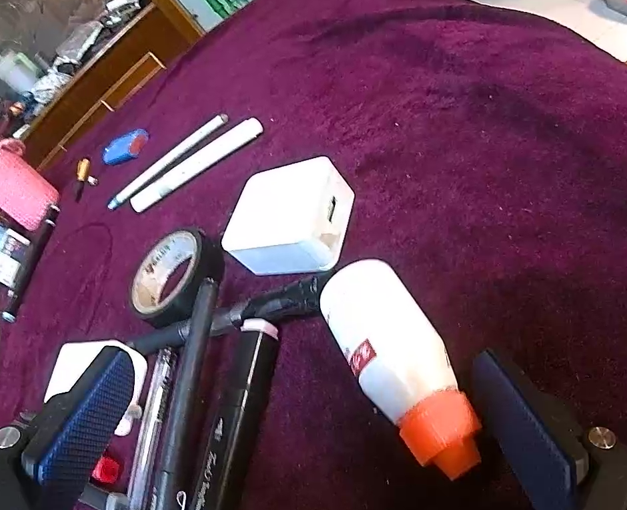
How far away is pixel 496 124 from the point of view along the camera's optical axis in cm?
16.4

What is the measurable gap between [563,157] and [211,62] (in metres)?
0.45

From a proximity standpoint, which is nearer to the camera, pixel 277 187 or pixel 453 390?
pixel 453 390

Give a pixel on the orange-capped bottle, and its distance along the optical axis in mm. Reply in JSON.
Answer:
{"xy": [396, 358], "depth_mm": 107}

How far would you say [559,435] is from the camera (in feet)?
0.23

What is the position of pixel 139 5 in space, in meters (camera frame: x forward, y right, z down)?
(0.946, -0.501, -0.715)

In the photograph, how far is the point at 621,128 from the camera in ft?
0.40

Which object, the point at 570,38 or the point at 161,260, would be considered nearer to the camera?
the point at 570,38

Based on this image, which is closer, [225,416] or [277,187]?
[225,416]

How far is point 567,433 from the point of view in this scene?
6.9 centimetres

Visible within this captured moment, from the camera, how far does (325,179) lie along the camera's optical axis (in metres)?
0.17

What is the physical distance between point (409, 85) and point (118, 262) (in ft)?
0.79

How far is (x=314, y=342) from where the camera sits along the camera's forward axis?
0.16 m

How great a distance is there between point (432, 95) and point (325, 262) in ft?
0.35

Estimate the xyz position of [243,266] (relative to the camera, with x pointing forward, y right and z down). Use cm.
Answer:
(20.6, -3.5, 0.6)

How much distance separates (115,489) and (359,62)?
0.30 metres

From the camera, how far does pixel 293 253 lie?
170 millimetres

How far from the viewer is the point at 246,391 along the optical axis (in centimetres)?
14.6
